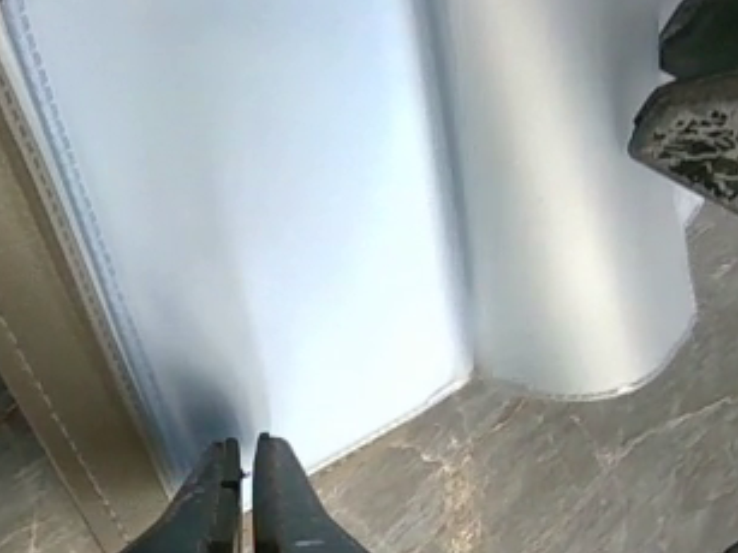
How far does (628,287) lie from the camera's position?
179 mm

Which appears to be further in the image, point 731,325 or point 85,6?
point 731,325

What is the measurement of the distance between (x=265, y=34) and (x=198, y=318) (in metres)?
0.041

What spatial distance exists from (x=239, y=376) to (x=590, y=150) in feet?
0.235

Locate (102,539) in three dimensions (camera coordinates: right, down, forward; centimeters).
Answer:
(-4.2, 4.1, 14.1)

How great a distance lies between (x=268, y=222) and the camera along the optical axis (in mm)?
138

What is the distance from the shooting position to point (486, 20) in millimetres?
151

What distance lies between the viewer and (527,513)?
8.86 inches

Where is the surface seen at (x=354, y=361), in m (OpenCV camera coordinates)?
(-0.003, 0.015, 0.160)

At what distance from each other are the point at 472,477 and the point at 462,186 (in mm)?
73

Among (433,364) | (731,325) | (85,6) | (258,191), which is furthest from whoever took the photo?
(731,325)

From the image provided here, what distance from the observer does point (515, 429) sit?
210 millimetres

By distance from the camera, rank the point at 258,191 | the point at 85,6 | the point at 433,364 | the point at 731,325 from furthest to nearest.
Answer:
the point at 731,325 > the point at 433,364 > the point at 258,191 > the point at 85,6

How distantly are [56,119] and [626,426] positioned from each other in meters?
0.175

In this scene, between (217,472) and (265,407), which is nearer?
(217,472)

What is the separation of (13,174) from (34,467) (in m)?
0.045

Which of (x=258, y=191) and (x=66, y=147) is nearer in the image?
(x=66, y=147)

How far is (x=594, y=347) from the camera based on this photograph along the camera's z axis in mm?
180

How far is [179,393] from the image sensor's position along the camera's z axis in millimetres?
138

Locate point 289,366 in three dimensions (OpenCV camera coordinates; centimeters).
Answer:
(-1.3, 1.5, 15.0)

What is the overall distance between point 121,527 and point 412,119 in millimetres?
78

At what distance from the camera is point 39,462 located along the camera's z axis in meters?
0.131

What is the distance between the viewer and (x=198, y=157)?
0.127 meters
